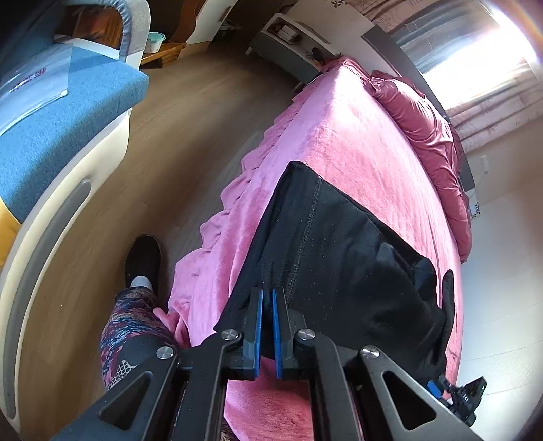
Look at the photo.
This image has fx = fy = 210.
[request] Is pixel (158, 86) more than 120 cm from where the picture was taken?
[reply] no
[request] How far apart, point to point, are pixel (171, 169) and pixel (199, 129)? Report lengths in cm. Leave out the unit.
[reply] 21.1
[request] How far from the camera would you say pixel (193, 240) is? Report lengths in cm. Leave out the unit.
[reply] 55.2
